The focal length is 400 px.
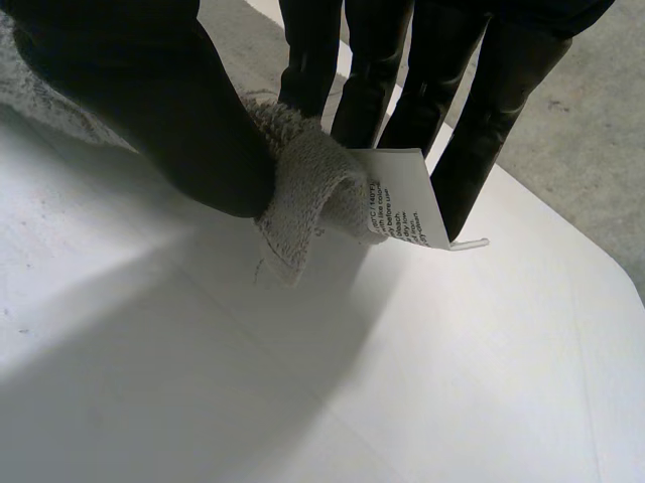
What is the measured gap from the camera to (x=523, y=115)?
55.8 cm

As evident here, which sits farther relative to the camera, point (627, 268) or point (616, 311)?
point (627, 268)

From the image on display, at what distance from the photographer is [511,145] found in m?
0.58

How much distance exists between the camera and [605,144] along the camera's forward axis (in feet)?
1.73

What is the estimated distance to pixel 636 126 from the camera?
506 mm

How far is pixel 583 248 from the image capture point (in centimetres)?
52.0

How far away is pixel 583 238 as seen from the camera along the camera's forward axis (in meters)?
0.56

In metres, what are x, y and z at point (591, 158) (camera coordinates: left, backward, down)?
(-0.375, -0.542, -0.110)

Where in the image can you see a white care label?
(398, 196)

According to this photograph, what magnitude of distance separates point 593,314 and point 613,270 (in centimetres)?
22.2

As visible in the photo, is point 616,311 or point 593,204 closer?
point 616,311

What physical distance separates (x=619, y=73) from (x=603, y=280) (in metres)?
0.26

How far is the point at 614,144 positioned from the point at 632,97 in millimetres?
60

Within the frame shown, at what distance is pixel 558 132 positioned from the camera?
0.55 metres

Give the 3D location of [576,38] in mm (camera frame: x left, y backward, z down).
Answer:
(-330, -502, -255)

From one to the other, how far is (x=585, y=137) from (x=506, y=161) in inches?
4.00

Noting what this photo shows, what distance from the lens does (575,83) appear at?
0.52 m
